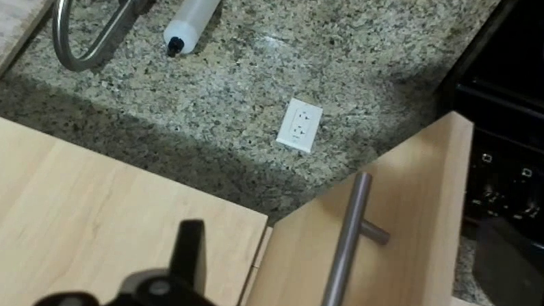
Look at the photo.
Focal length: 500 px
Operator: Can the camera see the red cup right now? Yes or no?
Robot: no
